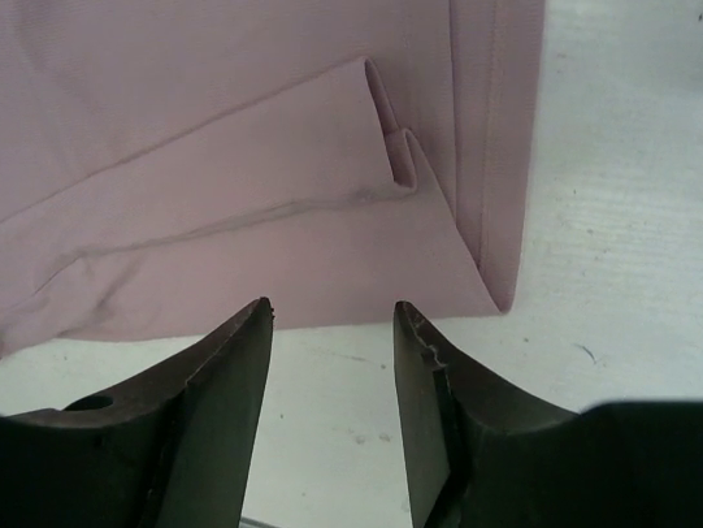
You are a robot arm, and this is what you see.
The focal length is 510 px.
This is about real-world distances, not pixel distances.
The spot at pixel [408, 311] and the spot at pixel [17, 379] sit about 346 mm from each other.
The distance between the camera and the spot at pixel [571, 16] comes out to 175 mm.
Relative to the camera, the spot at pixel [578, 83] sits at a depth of 183 mm.
